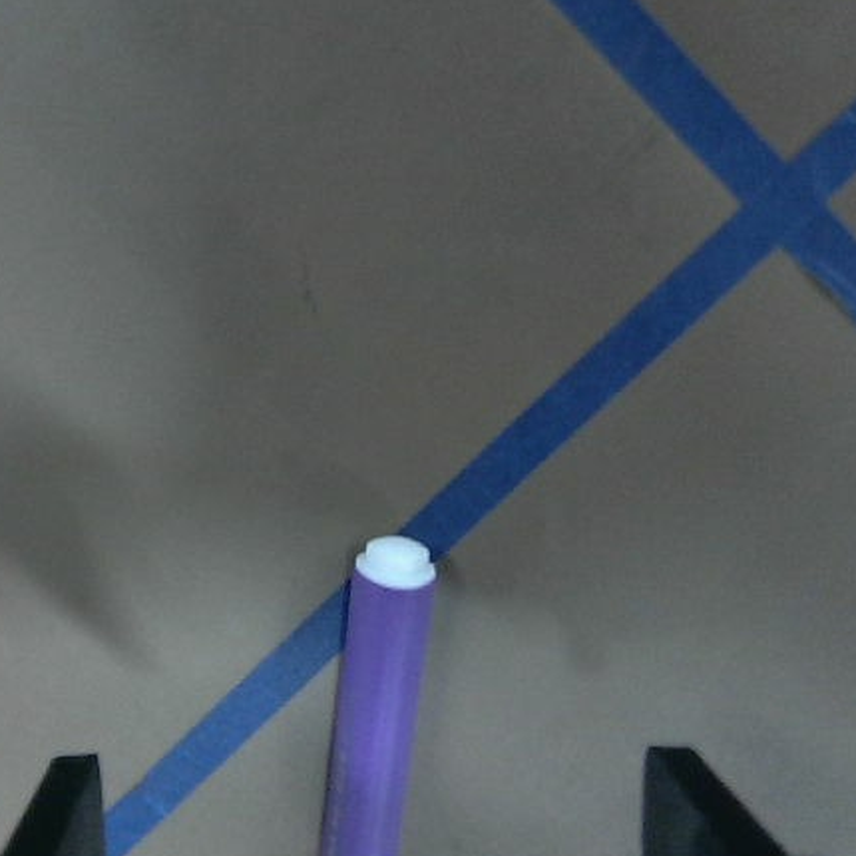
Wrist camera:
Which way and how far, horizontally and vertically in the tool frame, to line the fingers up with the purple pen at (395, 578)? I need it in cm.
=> right: 0.6, up: 3.1
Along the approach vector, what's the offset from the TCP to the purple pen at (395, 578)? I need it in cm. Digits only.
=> 1.6
